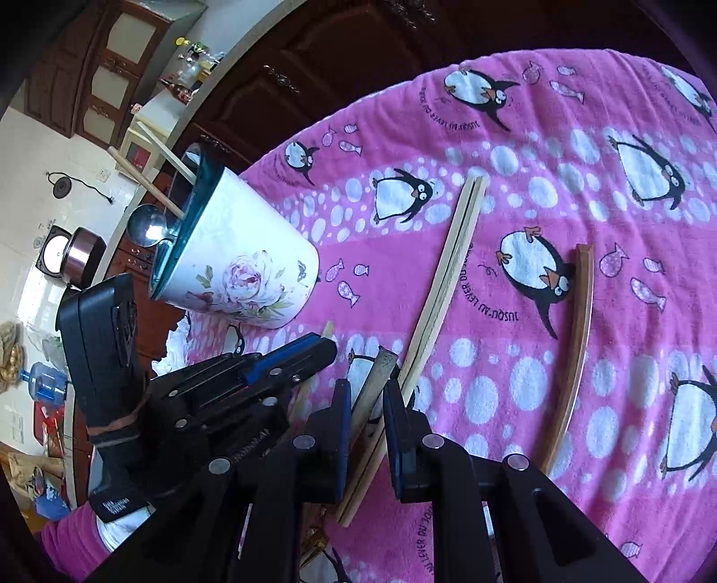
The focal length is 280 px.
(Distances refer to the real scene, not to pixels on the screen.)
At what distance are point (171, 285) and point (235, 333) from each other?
0.14 metres

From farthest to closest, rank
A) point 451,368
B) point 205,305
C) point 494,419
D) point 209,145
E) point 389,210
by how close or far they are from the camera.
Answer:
point 209,145, point 389,210, point 205,305, point 451,368, point 494,419

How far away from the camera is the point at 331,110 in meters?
0.68

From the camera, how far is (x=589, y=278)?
0.328ft

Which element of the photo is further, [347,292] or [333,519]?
[347,292]

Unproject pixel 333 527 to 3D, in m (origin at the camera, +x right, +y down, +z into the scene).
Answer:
(-0.018, 0.130, 0.136)

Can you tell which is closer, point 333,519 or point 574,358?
point 574,358

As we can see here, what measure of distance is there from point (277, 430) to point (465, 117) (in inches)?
8.79

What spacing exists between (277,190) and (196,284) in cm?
18.6

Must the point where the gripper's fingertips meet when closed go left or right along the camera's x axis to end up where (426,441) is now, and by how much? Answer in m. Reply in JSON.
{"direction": "right", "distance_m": 0.019}

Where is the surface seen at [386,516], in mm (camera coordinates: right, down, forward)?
(13, 108, 122)

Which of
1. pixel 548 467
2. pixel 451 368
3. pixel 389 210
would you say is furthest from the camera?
pixel 389 210

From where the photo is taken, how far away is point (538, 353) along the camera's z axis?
0.11 metres

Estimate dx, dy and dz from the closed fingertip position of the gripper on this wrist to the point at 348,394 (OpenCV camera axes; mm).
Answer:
(-7, -5, -18)

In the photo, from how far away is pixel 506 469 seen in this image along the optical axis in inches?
2.47

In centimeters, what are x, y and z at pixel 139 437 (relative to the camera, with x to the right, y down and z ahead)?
(-8.5, 4.6, 7.3)

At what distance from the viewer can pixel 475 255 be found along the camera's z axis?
0.482ft

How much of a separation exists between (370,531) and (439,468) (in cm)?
9.7

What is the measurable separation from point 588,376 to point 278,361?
0.528ft

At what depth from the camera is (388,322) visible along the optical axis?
16.8 centimetres

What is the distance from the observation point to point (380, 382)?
14.9cm

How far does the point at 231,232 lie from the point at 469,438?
180 millimetres

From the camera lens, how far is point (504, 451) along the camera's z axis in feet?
0.34

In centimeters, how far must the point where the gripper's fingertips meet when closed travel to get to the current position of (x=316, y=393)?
6.5

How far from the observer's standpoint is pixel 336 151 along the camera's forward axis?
22.5 centimetres

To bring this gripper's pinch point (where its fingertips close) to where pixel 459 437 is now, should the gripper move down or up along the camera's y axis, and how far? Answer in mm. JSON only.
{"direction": "down", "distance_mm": 21}

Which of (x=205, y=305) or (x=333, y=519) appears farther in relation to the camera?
(x=205, y=305)
